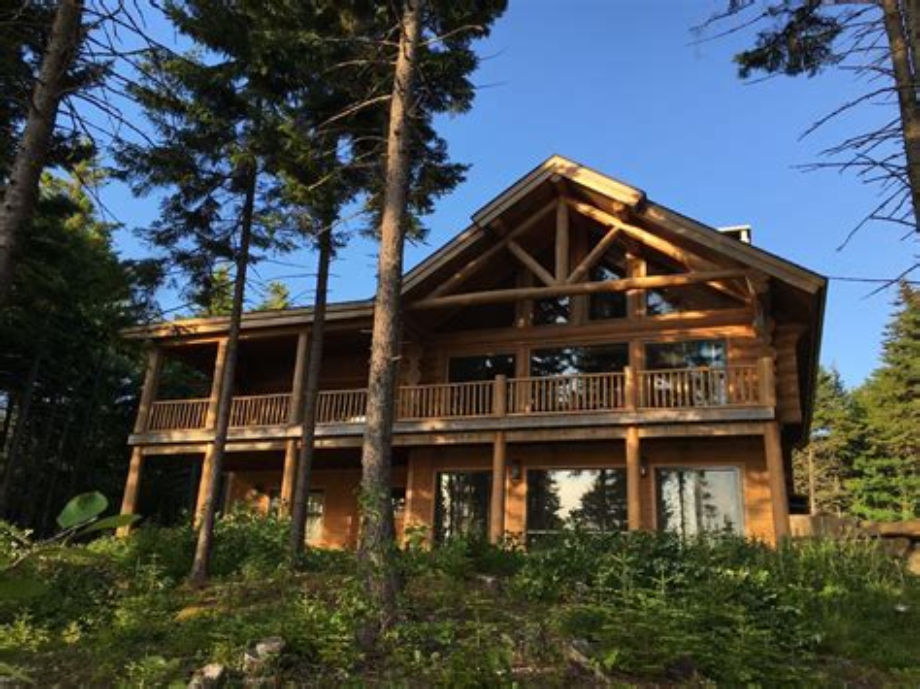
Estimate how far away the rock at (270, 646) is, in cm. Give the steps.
Edge pixels: (255, 647), (285, 647)
Real size ≈ 26.0 cm
Size in the image = 285 − 255 = 30 px
Focal length ≈ 760 px
Distance = focal length × real size ÷ size in the image = 760 × 26.0 ÷ 30 = 658.7 cm
